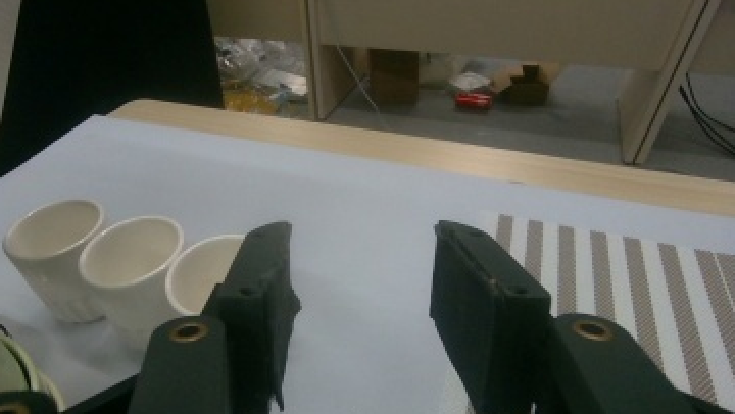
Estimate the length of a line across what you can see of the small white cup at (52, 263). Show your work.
True span ≈ 7.4 cm
Edge pixels: (50, 308), (55, 202)
Span in pixels = √((55 − 50)² + (308 − 202)²) = 106 px
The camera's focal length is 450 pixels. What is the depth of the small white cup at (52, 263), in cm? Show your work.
Distance = focal length × true span ÷ span in pixels = 450 × 7.4 ÷ 106 = 31.4 cm
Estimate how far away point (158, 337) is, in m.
0.07
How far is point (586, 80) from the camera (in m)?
2.08
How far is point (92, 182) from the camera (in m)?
0.46
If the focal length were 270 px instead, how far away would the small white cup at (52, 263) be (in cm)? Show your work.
Distance = focal length × true span ÷ span in pixels = 270 × 7.4 ÷ 106 = 18.8 cm
